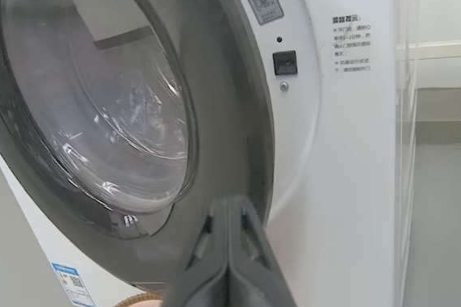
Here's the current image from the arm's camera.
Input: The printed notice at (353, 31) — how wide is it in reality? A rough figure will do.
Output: Width-wise, the printed notice at (353, 31) comes in at 3 centimetres.
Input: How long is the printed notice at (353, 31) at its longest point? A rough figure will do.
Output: Along its longest axis, the printed notice at (353, 31) measures 5 centimetres.
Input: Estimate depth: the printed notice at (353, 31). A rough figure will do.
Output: The printed notice at (353, 31) lies at roughly 32 centimetres from the camera.
